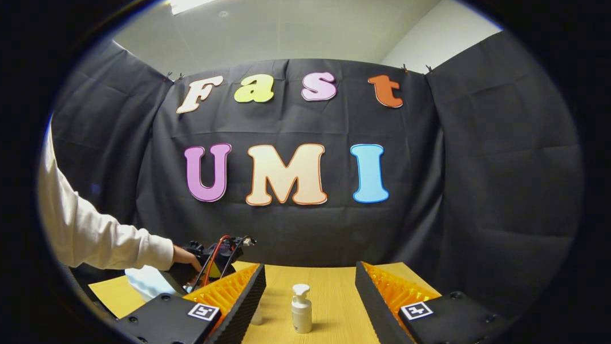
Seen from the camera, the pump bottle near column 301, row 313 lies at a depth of 277 millimetres.
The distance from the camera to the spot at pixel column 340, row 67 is 1038 millimetres.
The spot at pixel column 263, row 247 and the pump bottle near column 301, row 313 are 532 millimetres apart.
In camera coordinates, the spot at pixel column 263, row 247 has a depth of 771 millimetres.
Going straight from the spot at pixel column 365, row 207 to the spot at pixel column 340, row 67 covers 1043 millimetres.
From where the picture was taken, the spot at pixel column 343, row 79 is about 993 millimetres away.
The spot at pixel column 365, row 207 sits 761 millimetres from the camera.
